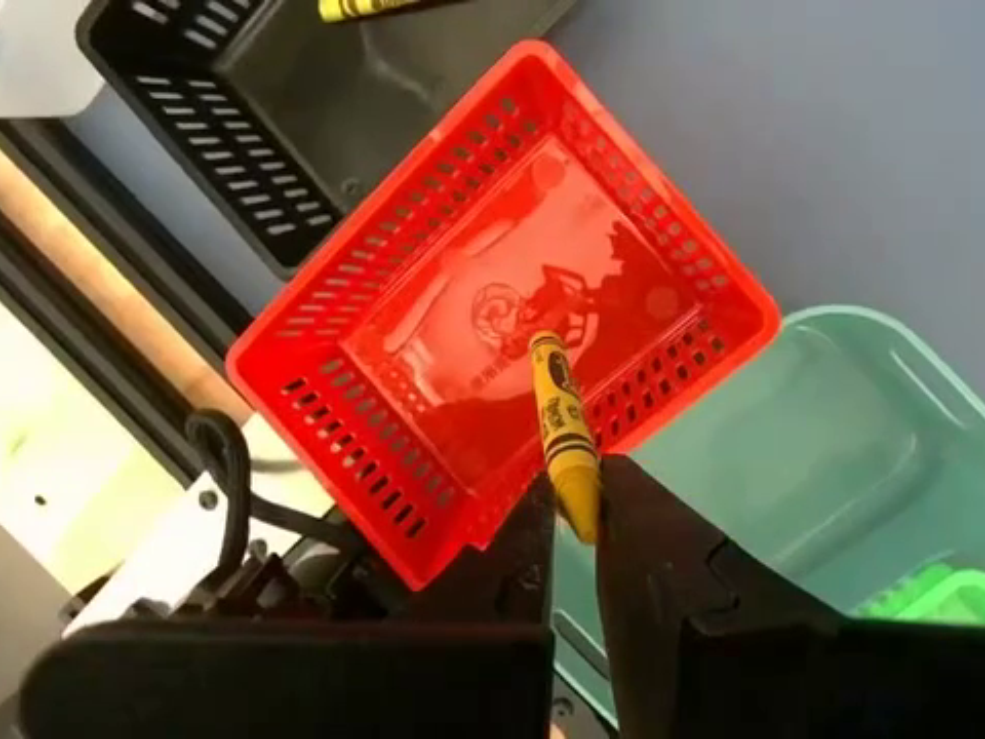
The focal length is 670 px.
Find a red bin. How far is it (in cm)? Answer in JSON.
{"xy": [436, 352], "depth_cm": 27.3}
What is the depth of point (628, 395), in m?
0.236
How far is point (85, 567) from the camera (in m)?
0.339
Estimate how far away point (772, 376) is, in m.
0.250
